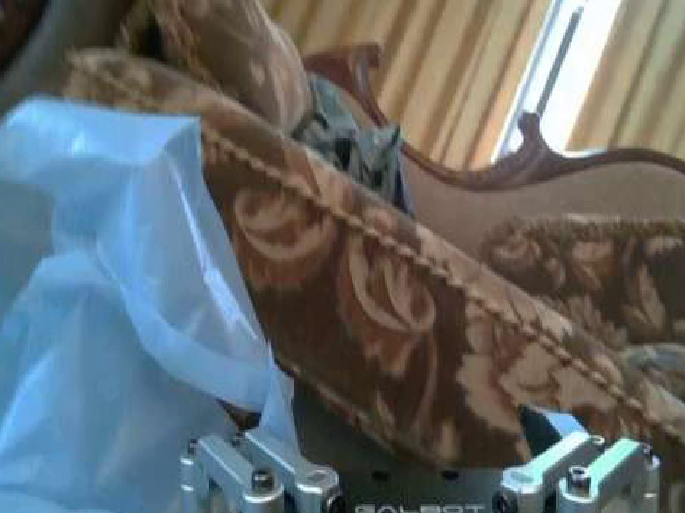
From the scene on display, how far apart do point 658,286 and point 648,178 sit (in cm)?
44.0

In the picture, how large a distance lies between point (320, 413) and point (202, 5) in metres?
0.558

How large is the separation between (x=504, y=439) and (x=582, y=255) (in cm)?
79.3

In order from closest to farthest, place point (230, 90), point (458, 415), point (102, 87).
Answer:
point (458, 415) → point (102, 87) → point (230, 90)

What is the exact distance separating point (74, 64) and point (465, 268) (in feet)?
1.952

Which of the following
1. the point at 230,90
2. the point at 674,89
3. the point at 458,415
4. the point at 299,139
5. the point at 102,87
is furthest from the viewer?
the point at 674,89

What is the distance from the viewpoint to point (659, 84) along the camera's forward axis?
2029 mm

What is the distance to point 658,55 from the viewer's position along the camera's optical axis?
6.690ft

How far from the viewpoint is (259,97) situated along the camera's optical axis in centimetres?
90.8

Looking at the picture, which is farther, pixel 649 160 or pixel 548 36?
pixel 548 36

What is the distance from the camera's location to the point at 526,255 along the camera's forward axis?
1.184 metres

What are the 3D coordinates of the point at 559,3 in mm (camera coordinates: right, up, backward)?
(1026, 894, -2144)

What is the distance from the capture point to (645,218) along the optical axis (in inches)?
48.13

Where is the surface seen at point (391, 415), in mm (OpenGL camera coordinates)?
(61, -144, -567)

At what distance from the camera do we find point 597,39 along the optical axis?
6.937 ft

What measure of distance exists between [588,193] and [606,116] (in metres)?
0.796

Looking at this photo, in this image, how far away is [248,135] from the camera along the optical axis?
67.7cm

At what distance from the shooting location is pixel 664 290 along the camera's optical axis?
3.778 feet

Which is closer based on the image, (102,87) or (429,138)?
(102,87)

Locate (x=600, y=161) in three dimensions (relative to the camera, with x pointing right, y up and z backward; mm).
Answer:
(867, 239, -1514)

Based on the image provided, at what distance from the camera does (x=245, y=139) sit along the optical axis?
0.671 m

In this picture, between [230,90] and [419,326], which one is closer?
[419,326]

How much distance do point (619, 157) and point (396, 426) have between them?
1346mm
